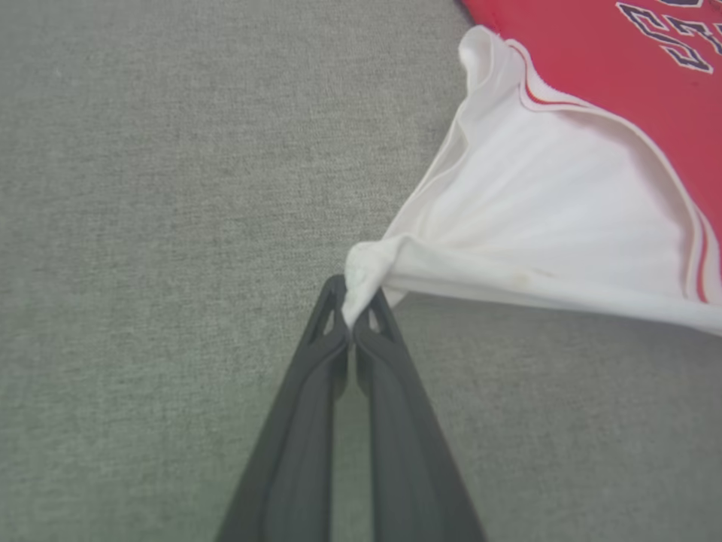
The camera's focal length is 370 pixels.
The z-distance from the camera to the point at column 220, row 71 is 6.7 inches.
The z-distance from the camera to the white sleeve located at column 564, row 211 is 5.7 inches.
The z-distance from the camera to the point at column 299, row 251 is 5.4 inches.
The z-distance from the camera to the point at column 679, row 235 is 5.6 inches.
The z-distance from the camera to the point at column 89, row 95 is 6.5 inches.
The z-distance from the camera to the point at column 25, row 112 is 6.3 inches.
